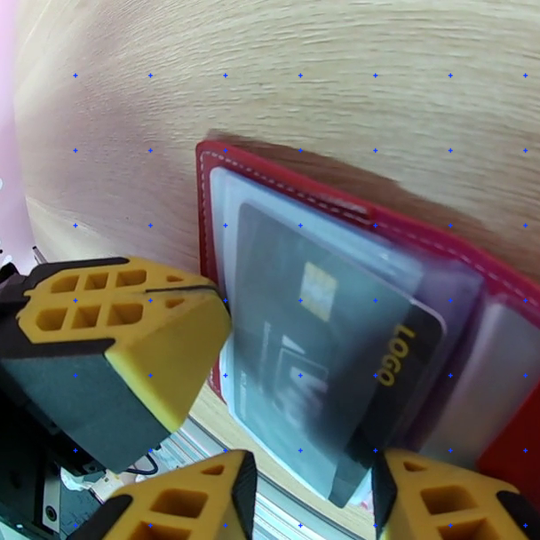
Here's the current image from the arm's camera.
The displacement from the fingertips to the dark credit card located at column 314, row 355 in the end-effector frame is one millimetre left, twenty-seven millimetres up and fourteen millimetres forward.
